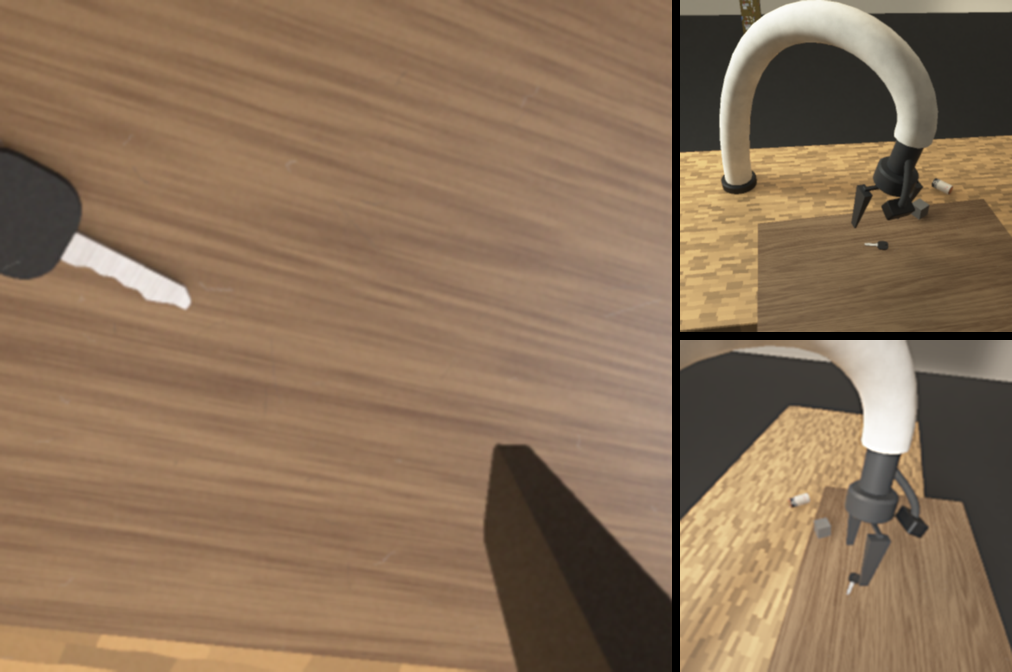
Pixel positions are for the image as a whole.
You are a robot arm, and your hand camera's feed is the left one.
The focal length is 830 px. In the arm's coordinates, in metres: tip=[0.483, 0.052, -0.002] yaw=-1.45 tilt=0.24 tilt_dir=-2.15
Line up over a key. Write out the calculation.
Key: pixel (34, 227)
Going straight down, the gripper lands at: (118, 246)
Error right in the picture ~ -0.015 m
Error up in the picture ~ 0.006 m
Picture right, in the arm's axes = (cos(yaw), sin(yaw)) = (cos(-1.45), sin(-1.45)) = (0.121, -0.993)
Picture up, in the arm's axes = (-sin(yaw), cos(yaw)) = (0.993, 0.121)
Move = error right * picture right + error up * picture up = -0.015 * (0.121, -0.993) + 0.006 * (0.993, 0.121) = (0.004, 0.016) m
New position = tip + move = (0.483, 0.052) + (0.004, 0.016) = (0.487, 0.068) m
Distance to move = sqrt(0.004**2 + 0.016**2) = 0.016 m
Lined up to begin with (within 0.02 m)? 0.016 < 0.02, so yes
